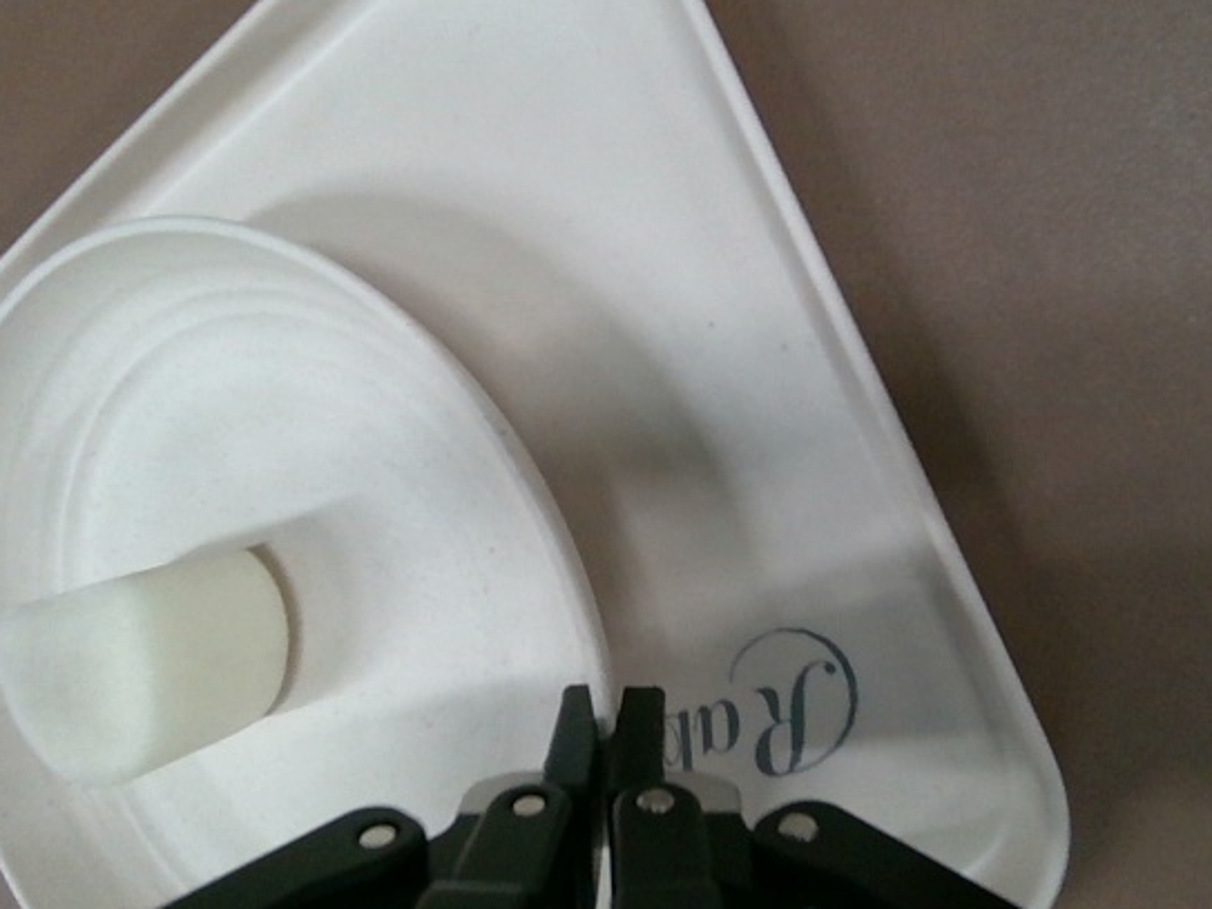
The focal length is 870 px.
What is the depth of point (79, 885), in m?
0.224
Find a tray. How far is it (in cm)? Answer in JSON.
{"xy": [688, 438], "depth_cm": 16.6}
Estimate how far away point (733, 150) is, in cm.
15.4
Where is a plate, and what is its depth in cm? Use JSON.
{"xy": [244, 416], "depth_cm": 20.5}
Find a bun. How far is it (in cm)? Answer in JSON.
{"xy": [141, 662], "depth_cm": 18.4}
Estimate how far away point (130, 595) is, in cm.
18.8
